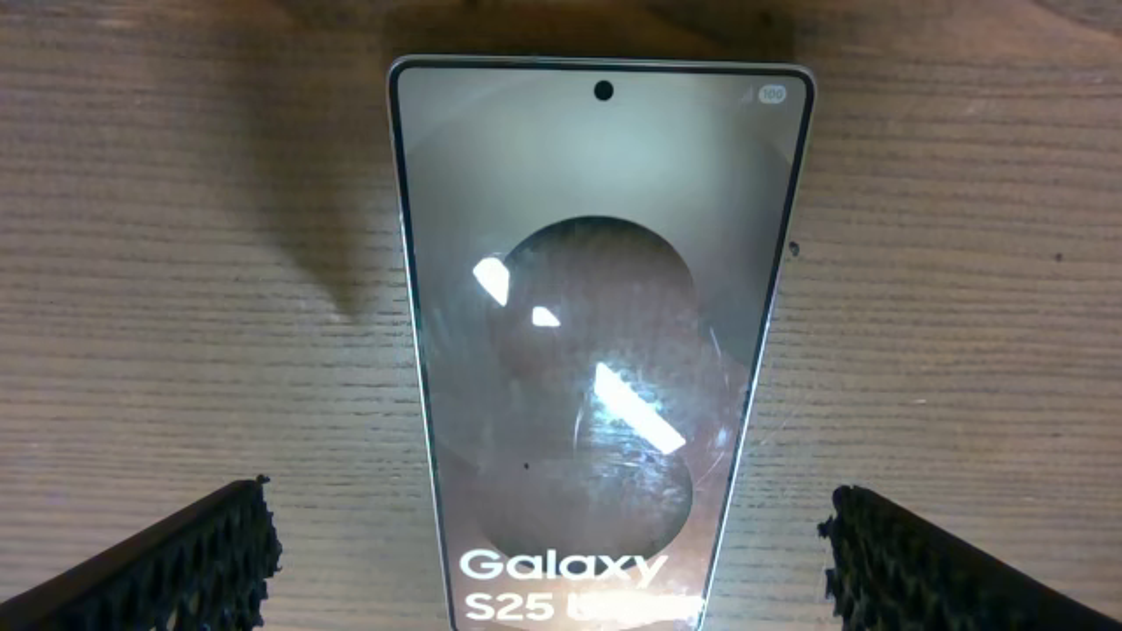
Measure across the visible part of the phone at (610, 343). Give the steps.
Actual size ≈ 7.7 cm
Edge pixels: (416, 343), (761, 343)
Size in the image = 761 - 416 = 345 px
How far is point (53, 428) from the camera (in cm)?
14.1
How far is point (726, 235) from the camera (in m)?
0.114
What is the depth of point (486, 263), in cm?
11.7
